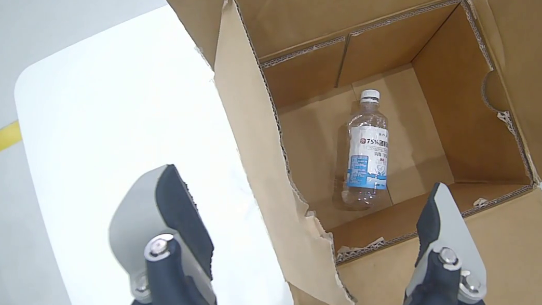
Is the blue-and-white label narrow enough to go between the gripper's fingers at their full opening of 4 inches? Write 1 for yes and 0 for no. 1
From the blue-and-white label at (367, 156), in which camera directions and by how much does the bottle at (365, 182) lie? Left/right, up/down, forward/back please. 0.1 inches to the left; 1.5 inches down; 0.1 inches back
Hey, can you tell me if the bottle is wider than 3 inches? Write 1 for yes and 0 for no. 0
